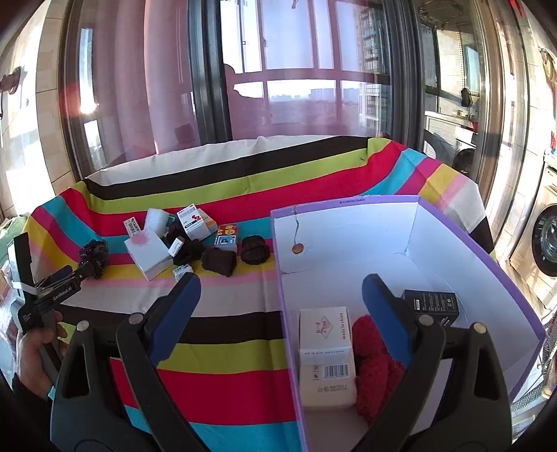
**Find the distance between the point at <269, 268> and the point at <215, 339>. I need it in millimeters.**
Approximately 149 millimeters.

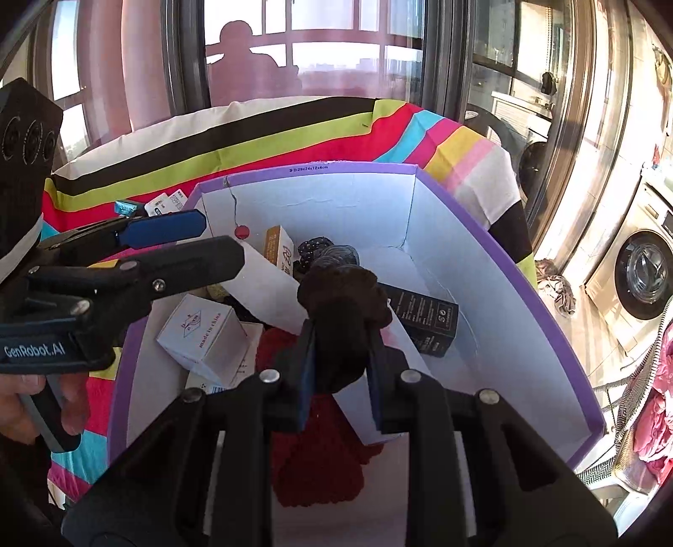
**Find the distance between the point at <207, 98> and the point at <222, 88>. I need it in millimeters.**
Approximately 41 millimeters.

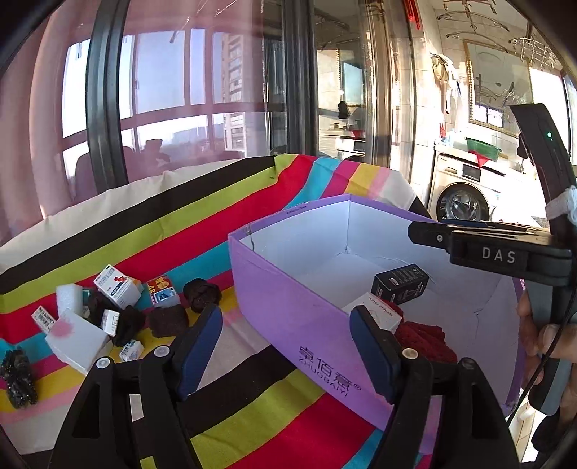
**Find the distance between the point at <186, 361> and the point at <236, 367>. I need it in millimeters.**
Approximately 174 millimeters.

